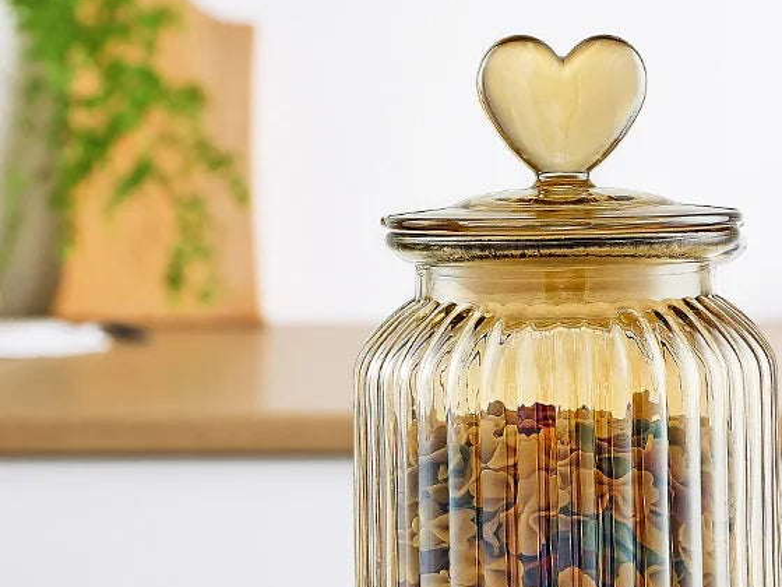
What's the z-distance of the glass storage jar seen at (566, 555) from the camera in cm?
Answer:
67.1
So how far away from us is the glass jar lid in this picture in cm?
Answer:
70.7
Need depth of the heart-shaped lid handle from the camera. Answer in cm.
Answer:
70.1
Check: the jar neck nearer than 30 cm to camera?
Answer:
no
Camera distance of the spot at (499, 438) in cm?
Answer:
67.4
